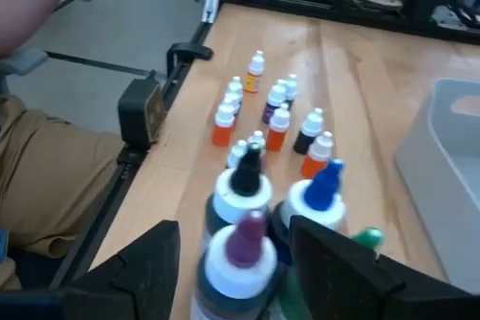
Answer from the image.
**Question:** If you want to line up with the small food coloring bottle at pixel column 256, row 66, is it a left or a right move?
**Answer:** right

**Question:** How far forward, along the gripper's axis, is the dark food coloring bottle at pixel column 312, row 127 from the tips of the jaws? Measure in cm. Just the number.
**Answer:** 19.0

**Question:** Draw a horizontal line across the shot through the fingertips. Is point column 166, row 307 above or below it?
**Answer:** below

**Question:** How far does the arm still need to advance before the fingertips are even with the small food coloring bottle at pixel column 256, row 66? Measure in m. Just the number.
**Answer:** 0.285

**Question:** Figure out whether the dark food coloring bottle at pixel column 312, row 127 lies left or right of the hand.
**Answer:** right

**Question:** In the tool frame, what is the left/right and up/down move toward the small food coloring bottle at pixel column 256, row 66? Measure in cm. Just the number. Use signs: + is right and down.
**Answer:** 4.8, -4.6

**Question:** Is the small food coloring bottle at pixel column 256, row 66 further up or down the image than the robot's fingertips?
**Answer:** up

